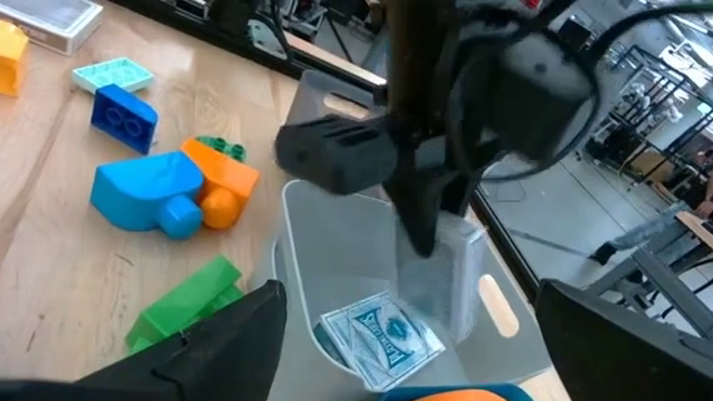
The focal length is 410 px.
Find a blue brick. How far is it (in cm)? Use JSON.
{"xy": [124, 116], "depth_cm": 31.1}
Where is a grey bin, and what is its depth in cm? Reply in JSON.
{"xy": [329, 254], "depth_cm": 32.2}
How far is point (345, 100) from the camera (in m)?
0.469
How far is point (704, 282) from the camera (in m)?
2.266
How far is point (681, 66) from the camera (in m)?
3.932
